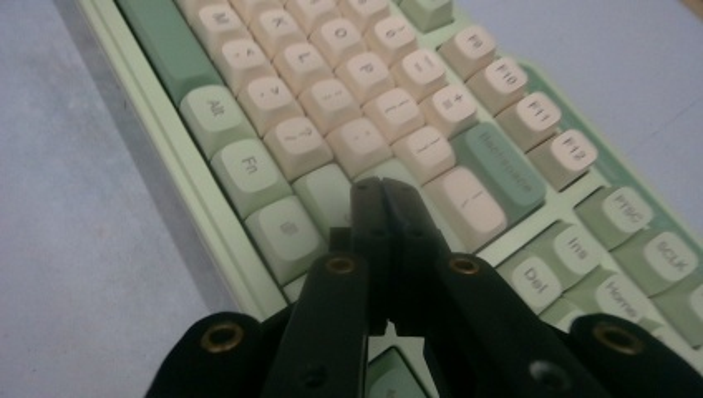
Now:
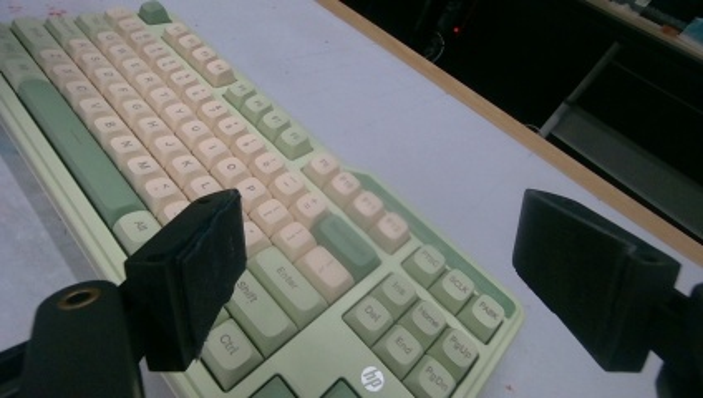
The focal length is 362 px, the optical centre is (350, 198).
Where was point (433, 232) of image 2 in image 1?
[623, 167]
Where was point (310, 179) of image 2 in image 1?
[449, 64]
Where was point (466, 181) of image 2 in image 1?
[645, 94]
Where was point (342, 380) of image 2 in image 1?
hidden
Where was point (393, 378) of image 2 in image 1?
hidden
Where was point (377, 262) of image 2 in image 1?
[541, 202]
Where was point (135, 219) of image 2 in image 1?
[208, 97]
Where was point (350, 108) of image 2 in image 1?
out of view
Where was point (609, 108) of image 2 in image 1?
out of view
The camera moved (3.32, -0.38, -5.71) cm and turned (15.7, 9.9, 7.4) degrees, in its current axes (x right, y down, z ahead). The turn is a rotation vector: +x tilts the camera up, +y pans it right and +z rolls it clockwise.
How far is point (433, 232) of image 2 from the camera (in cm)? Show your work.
Match in image 1: (623, 167)
Lens distortion: small
Corrected for the turn = (623, 167) rotated by (-15.7, -9.9, -7.4) degrees = (536, 237)
Parallax in x = 536 - 433 = 103 px
Pixels from centre = 536 - 350 = 186 px
Depth = (focal length * move right - pixels from centre * move ahead) / parallax = (362 * 3.32 - 186 * (-5.71)) / 103 = (1201.84 - (-1062.06)) / 103 = 2263.9 / 103 = 22.0 cm
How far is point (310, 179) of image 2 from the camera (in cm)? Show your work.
Match in image 1: (449, 64)
Lens distortion: small
Corrected for the turn = (449, 64) rotated by (-15.7, -9.9, -7.4) degrees = (370, 164)
Parallax in x = 370 - 310 = 60 px
Pixels from centre = 370 - 350 = 20 px
Depth = (focal length * move right - pixels from centre * move ahead) / parallax = (362 * 3.32 - 20 * (-5.71)) / 60 = (1201.84 - (-114.2)) / 60 = 1316.04 / 60 = 21.9 cm
